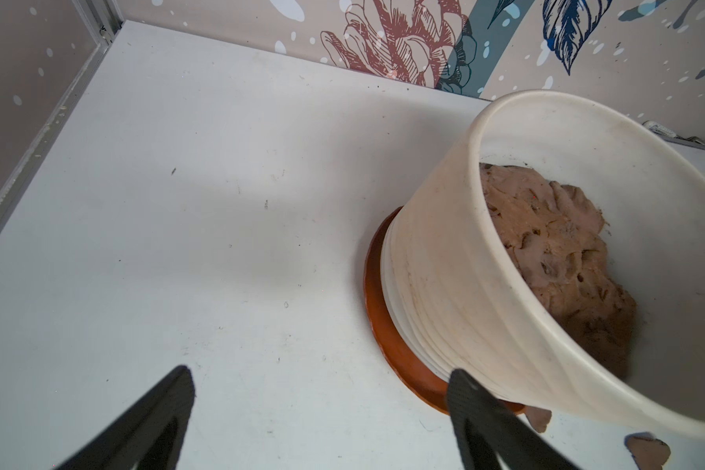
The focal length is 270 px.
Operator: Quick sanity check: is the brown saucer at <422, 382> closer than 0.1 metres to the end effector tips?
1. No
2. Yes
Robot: 1.
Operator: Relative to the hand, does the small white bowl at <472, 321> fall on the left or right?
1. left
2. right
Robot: 2.
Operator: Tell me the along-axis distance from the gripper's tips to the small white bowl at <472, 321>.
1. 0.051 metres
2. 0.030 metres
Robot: 1.
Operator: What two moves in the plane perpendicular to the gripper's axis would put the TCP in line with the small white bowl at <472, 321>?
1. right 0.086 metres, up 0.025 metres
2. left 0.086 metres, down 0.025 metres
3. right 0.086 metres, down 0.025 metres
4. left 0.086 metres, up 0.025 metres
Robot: 3.
